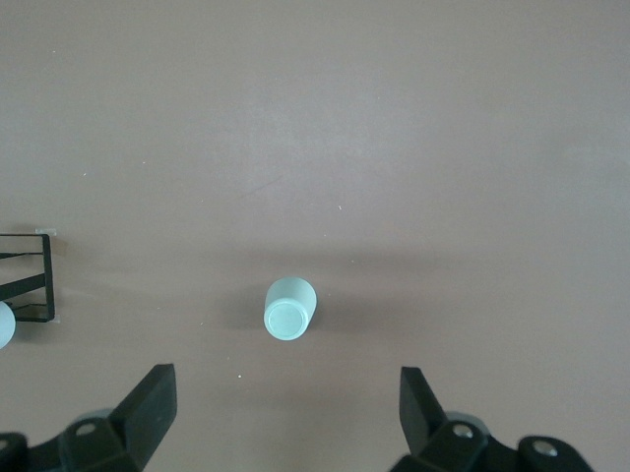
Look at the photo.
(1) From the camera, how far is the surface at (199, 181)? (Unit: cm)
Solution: 54.4 cm
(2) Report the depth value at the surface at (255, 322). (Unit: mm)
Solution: 571 mm
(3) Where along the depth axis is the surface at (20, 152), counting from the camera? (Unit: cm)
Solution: 54.2 cm
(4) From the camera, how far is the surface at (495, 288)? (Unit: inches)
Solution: 22.0 in
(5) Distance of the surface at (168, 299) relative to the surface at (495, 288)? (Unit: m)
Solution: 0.486 m
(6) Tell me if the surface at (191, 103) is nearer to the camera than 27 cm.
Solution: nope
